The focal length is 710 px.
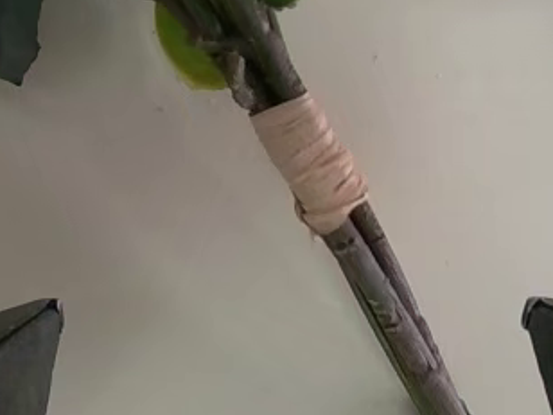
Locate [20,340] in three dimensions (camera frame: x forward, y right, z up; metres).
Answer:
(0.084, -0.032, -0.016)

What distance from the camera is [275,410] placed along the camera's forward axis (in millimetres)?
160

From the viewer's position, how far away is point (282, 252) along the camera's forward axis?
15.7cm

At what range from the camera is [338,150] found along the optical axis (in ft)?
0.436

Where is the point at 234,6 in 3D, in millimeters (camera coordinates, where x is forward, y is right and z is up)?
(116, -7, 32)

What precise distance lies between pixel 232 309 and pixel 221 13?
64 millimetres

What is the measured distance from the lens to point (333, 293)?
16.3 centimetres

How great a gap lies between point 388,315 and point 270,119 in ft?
0.153

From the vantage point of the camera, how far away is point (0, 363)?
7.6 cm

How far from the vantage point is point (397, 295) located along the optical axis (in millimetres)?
143

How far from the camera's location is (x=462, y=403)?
6.92 inches

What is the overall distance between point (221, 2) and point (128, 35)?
34 millimetres

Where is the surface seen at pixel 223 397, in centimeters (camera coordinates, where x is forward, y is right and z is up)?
(15.4, -1.2, -4.2)

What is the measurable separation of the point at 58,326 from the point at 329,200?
2.13 inches

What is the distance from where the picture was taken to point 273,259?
0.511 ft

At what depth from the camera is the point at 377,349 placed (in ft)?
0.553
